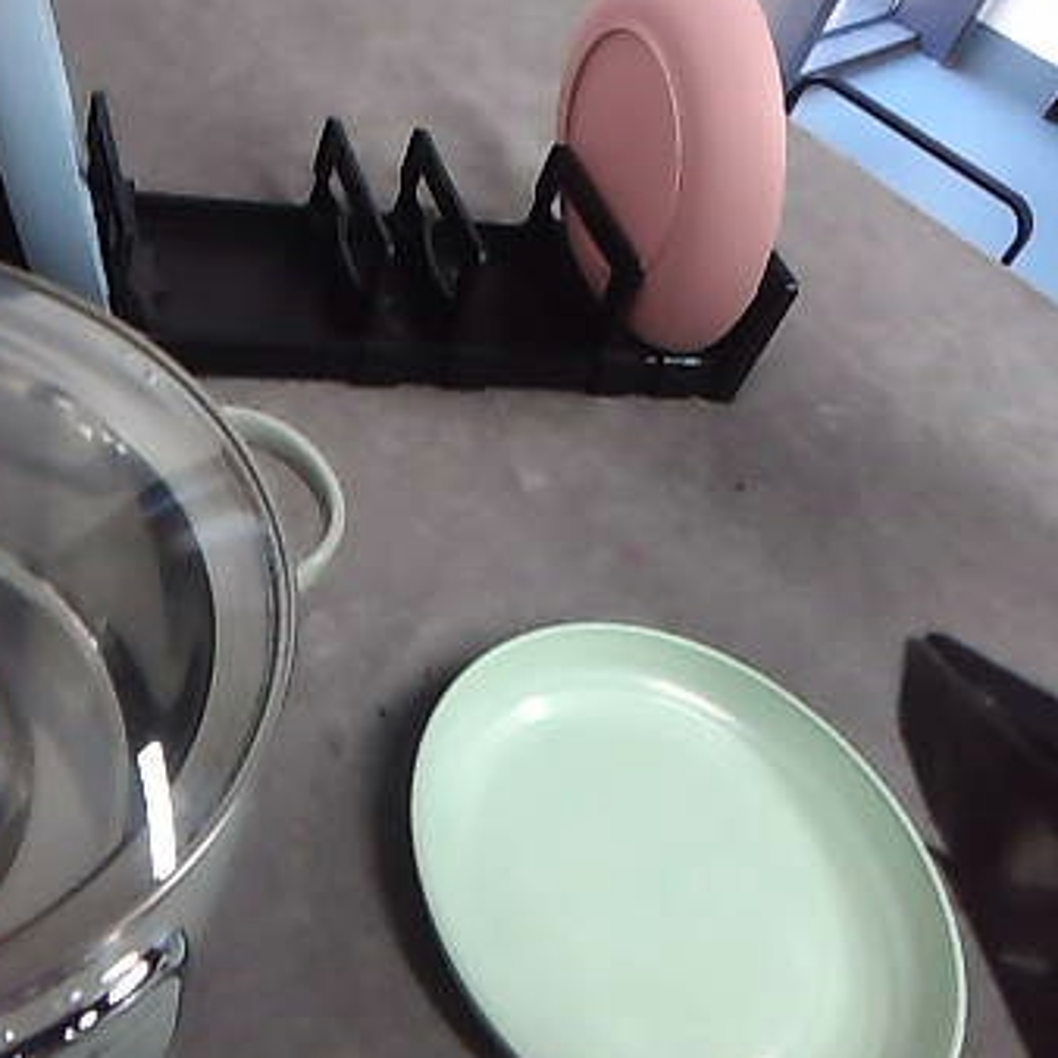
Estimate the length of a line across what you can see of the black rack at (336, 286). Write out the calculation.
Physical span ≈ 11.0 cm
Opposite edges: (423, 380), (446, 168)
Span in pixels = √((446 − 423)² + (380 − 168)²) = 213 px
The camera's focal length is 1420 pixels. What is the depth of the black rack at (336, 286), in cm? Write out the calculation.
Depth = focal length × physical span / span in pixels = 1420 × 11.0 / 213 = 73.3 cm
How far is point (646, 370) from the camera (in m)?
0.715
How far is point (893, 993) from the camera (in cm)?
49.1
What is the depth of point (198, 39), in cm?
88.5
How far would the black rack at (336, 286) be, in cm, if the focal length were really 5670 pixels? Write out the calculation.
Depth = focal length × physical span / span in pixels = 5670 × 11.0 / 213 = 292.8 cm
